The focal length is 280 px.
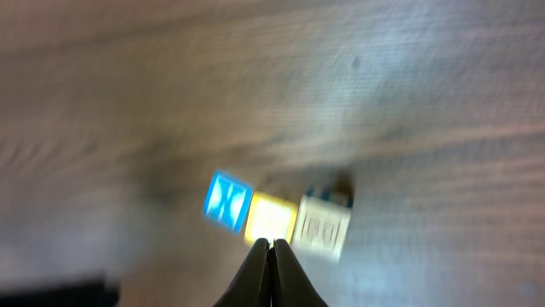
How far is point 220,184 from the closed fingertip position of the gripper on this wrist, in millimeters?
90

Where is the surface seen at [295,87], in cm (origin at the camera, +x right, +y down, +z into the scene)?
(1.7, -4.3, 18.4)

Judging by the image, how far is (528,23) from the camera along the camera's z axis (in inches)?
5.52

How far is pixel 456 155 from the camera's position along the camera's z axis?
0.159 meters

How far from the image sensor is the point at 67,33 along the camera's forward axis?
24.2 centimetres

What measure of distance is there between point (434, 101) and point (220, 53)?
143 mm

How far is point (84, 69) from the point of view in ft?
0.793

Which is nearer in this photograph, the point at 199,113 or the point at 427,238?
the point at 427,238

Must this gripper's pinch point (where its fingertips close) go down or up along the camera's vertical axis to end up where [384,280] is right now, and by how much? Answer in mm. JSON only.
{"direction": "down", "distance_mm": 51}

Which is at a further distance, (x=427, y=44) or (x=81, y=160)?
(x=81, y=160)

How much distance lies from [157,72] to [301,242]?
0.167 m

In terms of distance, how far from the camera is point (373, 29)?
16.4 cm

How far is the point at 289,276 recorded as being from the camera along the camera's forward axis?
6.6cm

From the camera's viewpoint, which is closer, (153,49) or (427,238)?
(427,238)

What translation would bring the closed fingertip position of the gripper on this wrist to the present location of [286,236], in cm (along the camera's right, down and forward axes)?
(1.0, 1.6, 7.3)

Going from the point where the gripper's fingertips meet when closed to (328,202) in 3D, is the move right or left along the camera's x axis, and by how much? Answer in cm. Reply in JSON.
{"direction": "right", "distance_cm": 3.9}

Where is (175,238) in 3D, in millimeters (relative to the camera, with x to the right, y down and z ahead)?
(-80, 73, 235)

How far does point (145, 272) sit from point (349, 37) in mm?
257

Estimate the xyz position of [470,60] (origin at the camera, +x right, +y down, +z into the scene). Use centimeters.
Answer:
(11.0, -5.0, 15.0)

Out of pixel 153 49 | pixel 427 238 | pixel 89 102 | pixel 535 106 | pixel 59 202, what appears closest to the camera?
pixel 535 106

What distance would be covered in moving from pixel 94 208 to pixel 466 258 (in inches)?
11.91

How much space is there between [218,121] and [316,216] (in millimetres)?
99

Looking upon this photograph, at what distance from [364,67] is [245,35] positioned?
83mm

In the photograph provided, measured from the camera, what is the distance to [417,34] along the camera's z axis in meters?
0.157

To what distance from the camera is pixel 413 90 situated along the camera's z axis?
0.529 ft

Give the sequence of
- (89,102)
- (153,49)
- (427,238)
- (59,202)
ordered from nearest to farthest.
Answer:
(427,238) → (153,49) → (89,102) → (59,202)

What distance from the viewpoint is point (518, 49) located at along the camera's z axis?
143 millimetres
